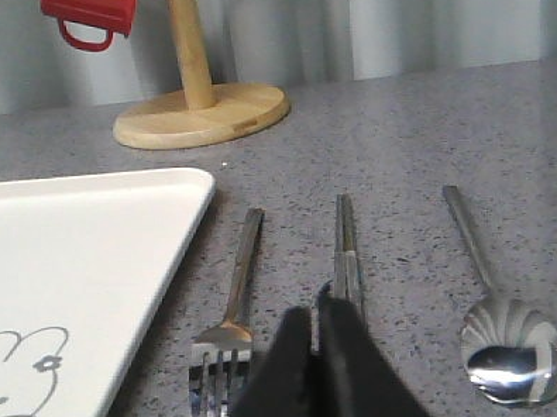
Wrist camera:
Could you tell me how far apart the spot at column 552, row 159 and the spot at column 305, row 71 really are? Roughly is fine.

About 31cm.

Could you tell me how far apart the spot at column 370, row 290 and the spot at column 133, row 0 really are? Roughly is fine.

About 32cm.

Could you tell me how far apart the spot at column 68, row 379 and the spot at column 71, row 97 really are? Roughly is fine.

About 48cm.

